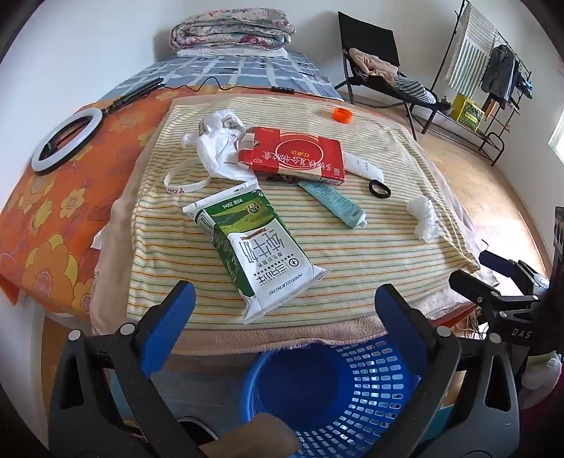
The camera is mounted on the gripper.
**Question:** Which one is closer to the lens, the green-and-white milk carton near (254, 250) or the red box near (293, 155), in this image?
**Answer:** The green-and-white milk carton.

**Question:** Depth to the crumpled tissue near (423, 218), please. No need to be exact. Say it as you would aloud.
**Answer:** Twenty-eight centimetres.

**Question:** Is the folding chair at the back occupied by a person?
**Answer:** No, nobody is sitting in the chair; it just has some fabric on it.

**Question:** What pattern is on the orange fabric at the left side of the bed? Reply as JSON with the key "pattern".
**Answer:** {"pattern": "floral"}

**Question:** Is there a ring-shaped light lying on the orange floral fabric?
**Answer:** Yes, on the left

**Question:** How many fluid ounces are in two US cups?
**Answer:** 16 fluid ounces

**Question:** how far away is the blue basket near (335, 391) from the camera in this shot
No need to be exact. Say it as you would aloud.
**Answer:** Thirty-seven centimetres.

